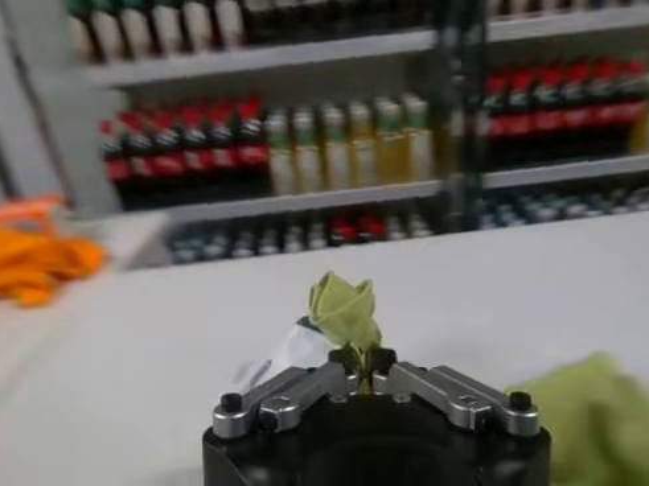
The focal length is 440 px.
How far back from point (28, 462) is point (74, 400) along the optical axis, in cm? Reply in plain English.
Point (74, 400) is farther from the camera than point (28, 462) by 6.3 cm.

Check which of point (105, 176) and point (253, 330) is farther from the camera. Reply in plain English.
Between point (105, 176) and point (253, 330), the more distant from the lens is point (105, 176).

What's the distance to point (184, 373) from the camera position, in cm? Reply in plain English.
The camera sees point (184, 373) at a depth of 43.2 cm.

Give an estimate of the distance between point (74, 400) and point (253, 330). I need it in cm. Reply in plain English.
A straight line from point (74, 400) to point (253, 330) would be 18.1 cm long.

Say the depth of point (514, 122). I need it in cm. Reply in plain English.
The estimated depth of point (514, 122) from the camera is 109.1 cm.

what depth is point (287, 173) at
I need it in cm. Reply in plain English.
From where the picture was taken, point (287, 173) is about 113.4 cm away.

